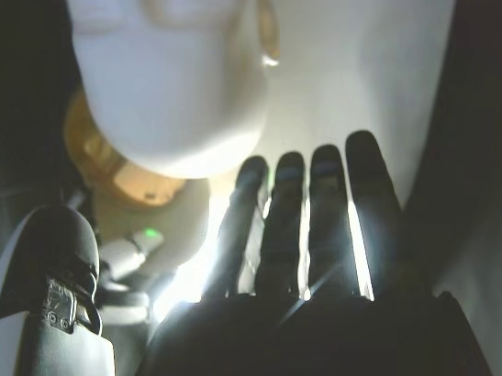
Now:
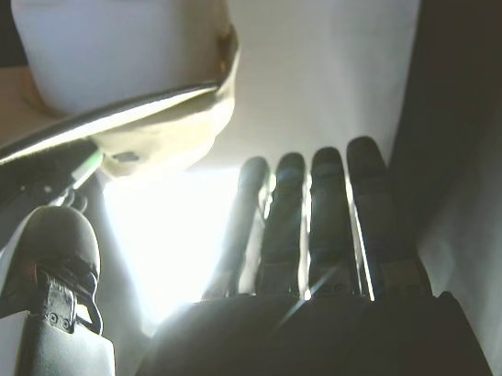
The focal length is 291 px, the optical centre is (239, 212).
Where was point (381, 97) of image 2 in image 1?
[405, 124]
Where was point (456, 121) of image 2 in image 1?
[482, 150]
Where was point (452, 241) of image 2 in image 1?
[477, 272]
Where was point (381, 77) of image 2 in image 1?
[406, 104]
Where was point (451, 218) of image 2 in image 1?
[476, 248]
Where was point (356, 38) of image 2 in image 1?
[382, 66]
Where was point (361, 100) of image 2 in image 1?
[384, 126]
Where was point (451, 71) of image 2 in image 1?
[478, 100]
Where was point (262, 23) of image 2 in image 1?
[289, 49]
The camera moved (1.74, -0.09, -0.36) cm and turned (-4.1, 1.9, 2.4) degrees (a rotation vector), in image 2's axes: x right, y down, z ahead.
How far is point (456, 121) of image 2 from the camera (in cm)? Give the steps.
Match in image 1: (482, 150)
Lens distortion: too large to triangulate
Estimated depth ≈ 44.1 cm
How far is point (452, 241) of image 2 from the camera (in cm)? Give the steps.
Match in image 1: (477, 272)
Lens distortion: too large to triangulate
Estimated depth ≈ 52.1 cm
